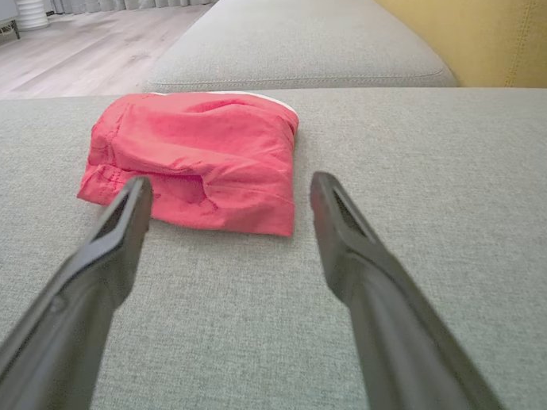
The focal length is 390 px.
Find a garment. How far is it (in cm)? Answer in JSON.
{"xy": [205, 141], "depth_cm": 28.0}
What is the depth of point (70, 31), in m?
3.078
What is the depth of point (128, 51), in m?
2.344
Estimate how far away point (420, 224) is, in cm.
24.4
